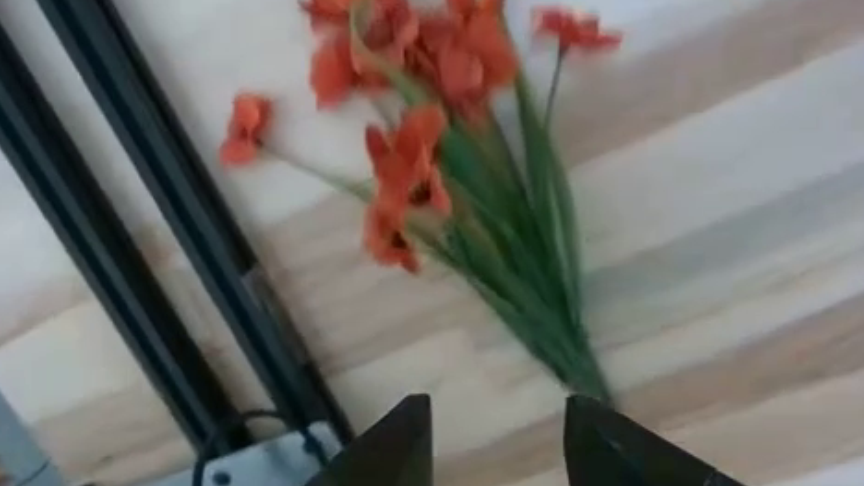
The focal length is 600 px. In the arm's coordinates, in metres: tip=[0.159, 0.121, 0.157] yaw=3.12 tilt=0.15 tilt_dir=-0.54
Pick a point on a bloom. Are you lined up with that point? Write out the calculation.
Bloom: pixel (250, 104)
Spot straight below the gripper: (514, 266)
Gap right in the image ≈ -0.114 m
Gap up in the image ≈ 0.069 m
Image right, in the arm's axes = (cos(yaw), sin(yaw)) = (cos(3.12), sin(3.12)) = (-1.000, 0.022)
Image up, in the arm's axes = (-sin(yaw), cos(yaw)) = (-0.022, -1.000)
Move = gap right · image right + gap up · image up = -0.114 · (-1.000, 0.022) + 0.069 · (-0.022, -1.000) = (0.112, -0.072) m
Goal = tip + move = (0.159, 0.121) + (0.112, -0.072) = (0.271, 0.049) m
Distance to move = √(0.112² + (-0.072)²) = 0.133 m
Lined up (within 0.02 m)? 0.133 ≥ 0.02, so no
